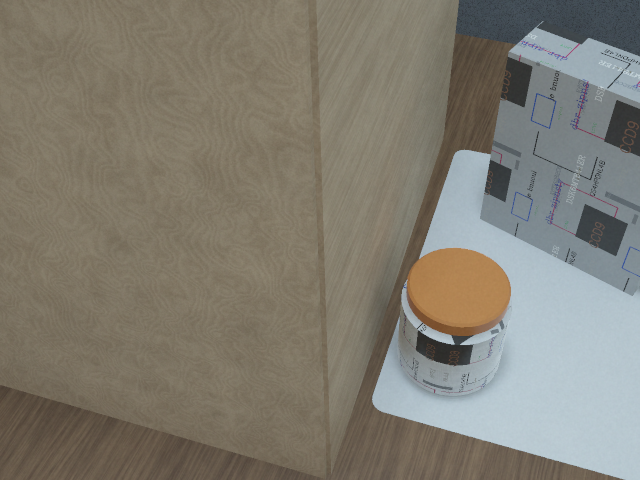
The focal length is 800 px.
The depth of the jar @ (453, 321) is 23.8 inches.
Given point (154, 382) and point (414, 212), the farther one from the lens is point (414, 212).
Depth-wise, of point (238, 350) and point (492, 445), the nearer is point (238, 350).
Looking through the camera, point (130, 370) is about 23.5 inches away.
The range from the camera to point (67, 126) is 16.6 inches.
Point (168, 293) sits 19.9 inches from the camera.
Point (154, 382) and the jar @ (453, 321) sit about 9.0 inches from each other.
